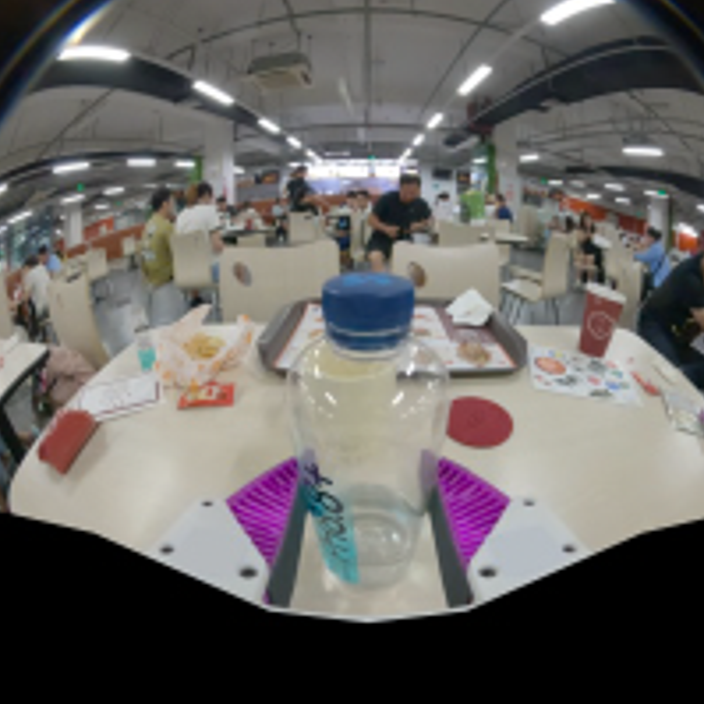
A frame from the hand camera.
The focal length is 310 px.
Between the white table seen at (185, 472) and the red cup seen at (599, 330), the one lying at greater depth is the red cup.
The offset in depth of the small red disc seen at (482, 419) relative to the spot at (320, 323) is -24.7 centimetres.
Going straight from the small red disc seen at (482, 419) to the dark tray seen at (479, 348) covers 17.5 centimetres.
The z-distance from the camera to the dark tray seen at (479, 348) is 47.7 centimetres.
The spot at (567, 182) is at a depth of 537.2 centimetres.
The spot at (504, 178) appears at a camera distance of 515.1 centimetres.
